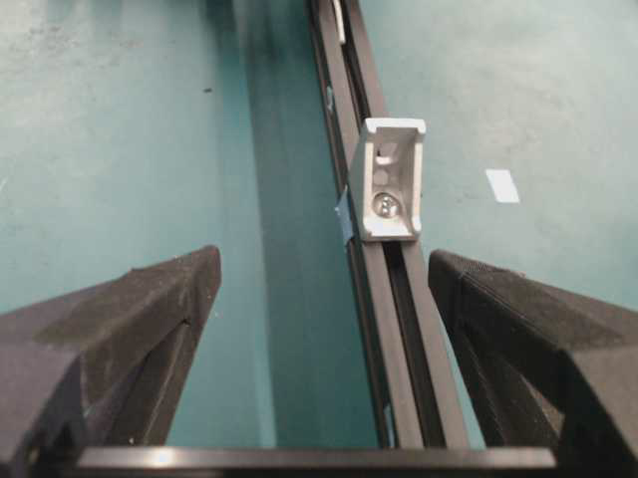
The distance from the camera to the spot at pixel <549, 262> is 0.25 meters.
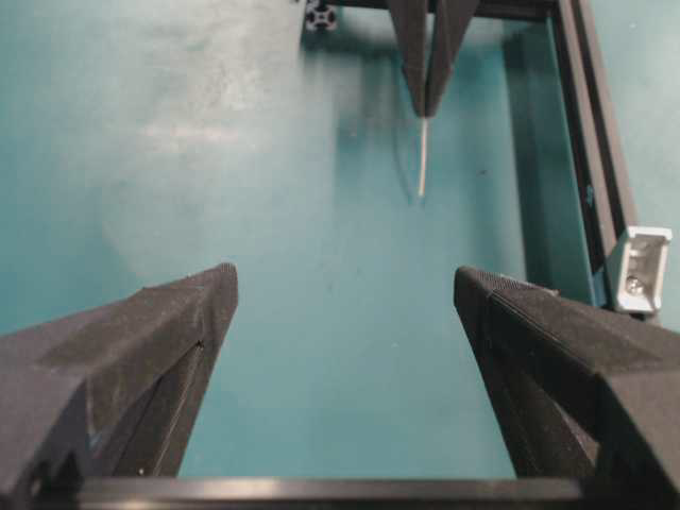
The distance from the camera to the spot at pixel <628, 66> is 0.44 meters.
